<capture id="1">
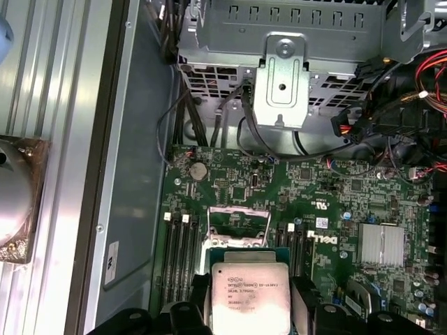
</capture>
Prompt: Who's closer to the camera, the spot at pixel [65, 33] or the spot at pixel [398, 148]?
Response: The spot at pixel [398, 148].

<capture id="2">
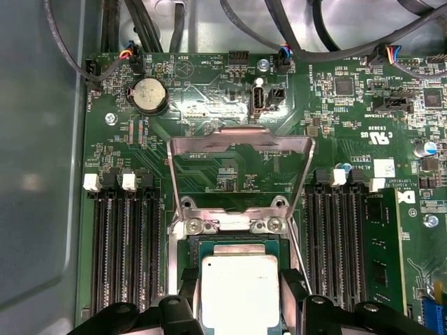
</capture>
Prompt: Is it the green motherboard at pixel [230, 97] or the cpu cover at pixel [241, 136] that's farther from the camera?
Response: The green motherboard.

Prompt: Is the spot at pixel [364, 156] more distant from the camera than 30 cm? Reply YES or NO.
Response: NO.

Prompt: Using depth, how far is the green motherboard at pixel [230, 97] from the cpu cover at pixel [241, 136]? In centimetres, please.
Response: 7.1 cm.

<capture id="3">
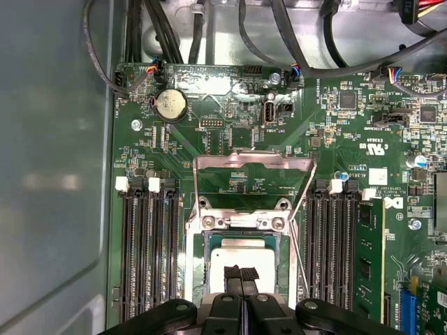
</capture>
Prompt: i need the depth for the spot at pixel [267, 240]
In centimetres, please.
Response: 18.3 cm.

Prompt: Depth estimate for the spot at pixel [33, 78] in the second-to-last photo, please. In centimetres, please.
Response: 12.6 cm.

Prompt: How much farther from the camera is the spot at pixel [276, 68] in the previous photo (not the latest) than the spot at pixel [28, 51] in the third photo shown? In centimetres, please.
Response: 6.4 cm.

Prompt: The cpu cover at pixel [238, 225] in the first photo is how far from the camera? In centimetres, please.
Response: 31.5 cm.

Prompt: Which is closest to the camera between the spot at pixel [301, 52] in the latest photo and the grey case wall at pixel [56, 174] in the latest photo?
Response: The grey case wall at pixel [56, 174] in the latest photo.

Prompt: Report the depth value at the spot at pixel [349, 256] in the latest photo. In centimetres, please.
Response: 18.6 cm.

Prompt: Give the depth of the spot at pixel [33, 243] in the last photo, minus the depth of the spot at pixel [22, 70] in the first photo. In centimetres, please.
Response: -25.5 cm.

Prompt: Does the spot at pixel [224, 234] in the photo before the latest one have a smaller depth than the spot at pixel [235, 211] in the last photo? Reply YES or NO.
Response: YES.

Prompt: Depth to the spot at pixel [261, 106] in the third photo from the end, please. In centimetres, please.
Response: 24.3 cm.

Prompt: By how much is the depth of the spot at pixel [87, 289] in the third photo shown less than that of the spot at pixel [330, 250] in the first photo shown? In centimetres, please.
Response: 14.5 cm.

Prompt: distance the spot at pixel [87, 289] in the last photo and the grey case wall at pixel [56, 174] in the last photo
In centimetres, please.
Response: 7.6 cm.

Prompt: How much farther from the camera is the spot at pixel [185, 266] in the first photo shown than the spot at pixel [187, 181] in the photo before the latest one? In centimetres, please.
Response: 14.7 cm.

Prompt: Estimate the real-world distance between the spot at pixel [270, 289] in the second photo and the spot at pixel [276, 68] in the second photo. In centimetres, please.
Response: 13.1 cm.

